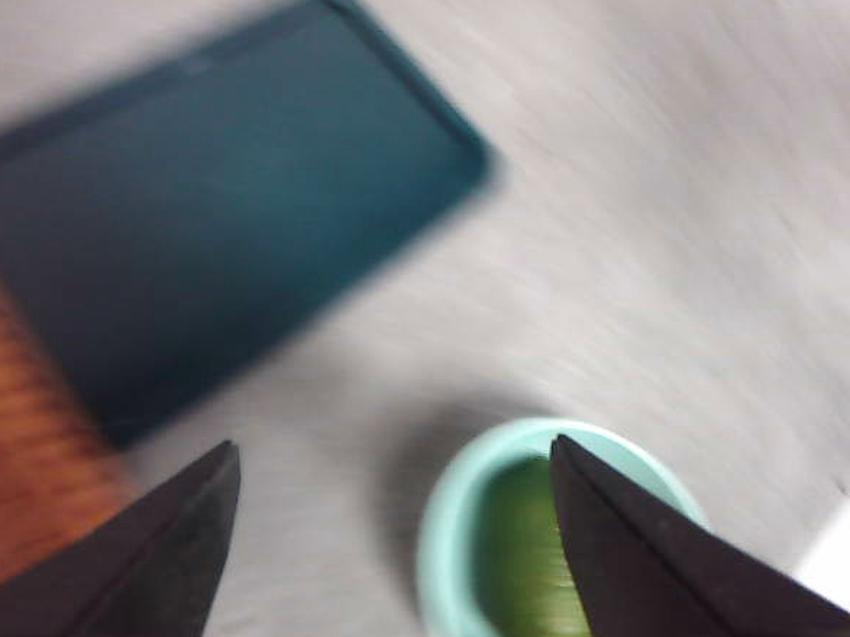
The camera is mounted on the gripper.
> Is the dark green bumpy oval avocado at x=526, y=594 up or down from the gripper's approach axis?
Down.
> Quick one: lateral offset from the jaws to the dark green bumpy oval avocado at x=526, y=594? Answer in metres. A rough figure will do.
Right by 0.05 m.
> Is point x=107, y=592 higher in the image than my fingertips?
No.
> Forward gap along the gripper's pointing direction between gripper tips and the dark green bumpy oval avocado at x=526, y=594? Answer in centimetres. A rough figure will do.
9 cm.
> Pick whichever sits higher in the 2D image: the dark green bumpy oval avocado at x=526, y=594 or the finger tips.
The finger tips.
